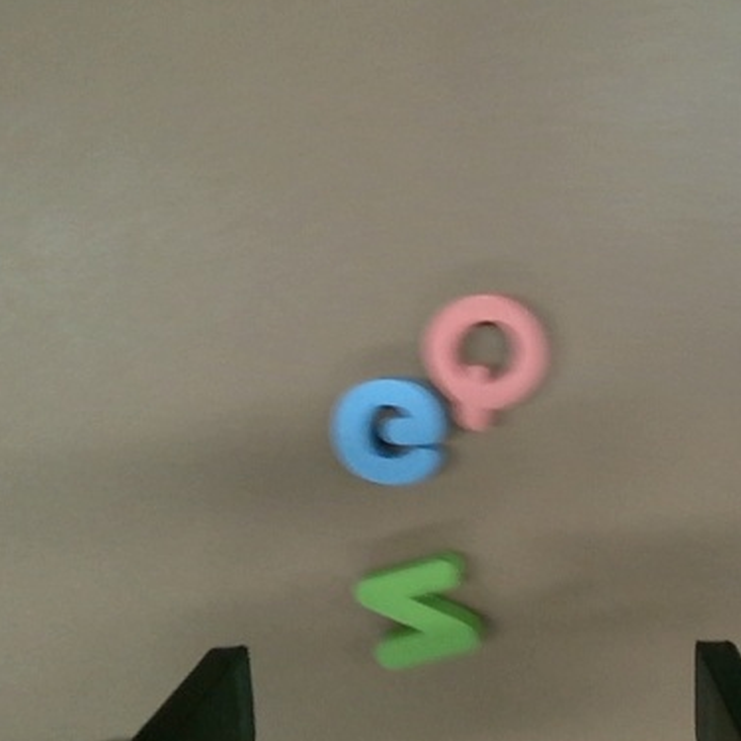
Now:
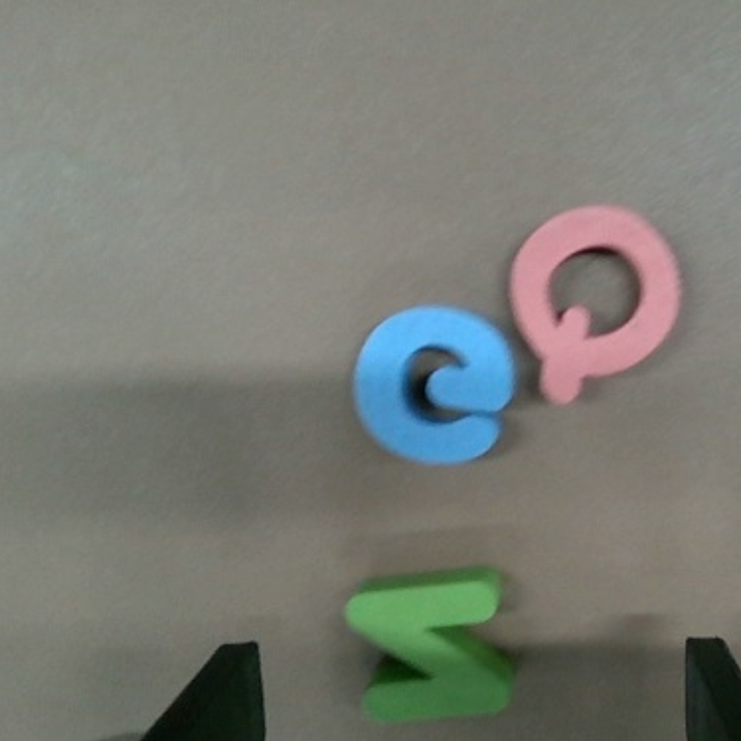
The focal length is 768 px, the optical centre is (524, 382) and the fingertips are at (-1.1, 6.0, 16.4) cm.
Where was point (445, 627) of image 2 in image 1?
[425, 596]
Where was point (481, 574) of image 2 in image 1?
[446, 556]
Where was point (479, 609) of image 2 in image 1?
[448, 581]
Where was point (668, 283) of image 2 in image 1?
[538, 342]
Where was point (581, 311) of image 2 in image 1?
[480, 366]
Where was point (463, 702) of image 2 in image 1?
[448, 648]
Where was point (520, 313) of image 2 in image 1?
[438, 372]
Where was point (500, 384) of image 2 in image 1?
[434, 425]
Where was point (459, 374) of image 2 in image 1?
[404, 422]
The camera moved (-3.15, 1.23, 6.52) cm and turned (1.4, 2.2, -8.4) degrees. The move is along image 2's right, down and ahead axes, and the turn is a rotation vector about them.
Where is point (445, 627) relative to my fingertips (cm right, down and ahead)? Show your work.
In image 1: (425, 596)
Lens distortion: small
Corrected for the turn = (425, 596) rotated by (-1.4, -2.2, 8.4) degrees = (362, 599)
Shift in x = 362 − 445 = -83 px
Pixels from centre = 362 − 524 = -162 px
Depth = (focal length × move right − pixels from centre × move ahead) ÷ shift = (768 × (-3.15) − (-162) × 6.52) ÷ (-83) = (-2419.2 − (-1056.24)) ÷ (-83) = -1362.96 ÷ (-83) = 16.4 cm
Right of the camera = (x − centre x) × depth ÷ focal length = (445 − 524) × 16.4 ÷ 768 = -1.7 cm
Down from the camera = (y − centre y) × depth ÷ focal length = (627 − 382) × 16.4 ÷ 768 = 5.2 cm
From the fingertips = (right, down, depth) − fingertips = (-1.7, 5.2, 16.4) − (-1.1, 6.0, 16.4) = (-0.6, -0.8, 0.0) cm
Between the fingers? yes
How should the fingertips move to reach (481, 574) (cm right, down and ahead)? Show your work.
In image 1: (446, 556)
Lens distortion: small
Corrected for the turn = (446, 556) rotated by (-1.4, -2.2, 8.4) degrees = (389, 561)
Shift in x = 389 − 481 = -92 px
Pixels from centre = 389 − 524 = -135 px
Depth = (focal length × move right − pixels from centre × move ahead) ÷ shift = (768 × (-3.15) − (-135) × 6.52) ÷ (-92) = (-2419.2 − (-880.2)) ÷ (-92) = -1539 ÷ (-92) = 16.7 cm
Right of the camera = (x − centre x) × depth ÷ focal length = (481 − 524) × 16.7 ÷ 768 = -0.9 cm
Down from the camera = (y − centre y) × depth ÷ focal length = (574 − 382) × 16.7 ÷ 768 = 4.2 cm
From the fingertips = (right, down, depth) − fingertips = (-0.9, 4.2, 16.7) − (-1.1, 6.0, 16.4) = (0.2, -1.8, 0.3) cm
Between the fingers? maybe
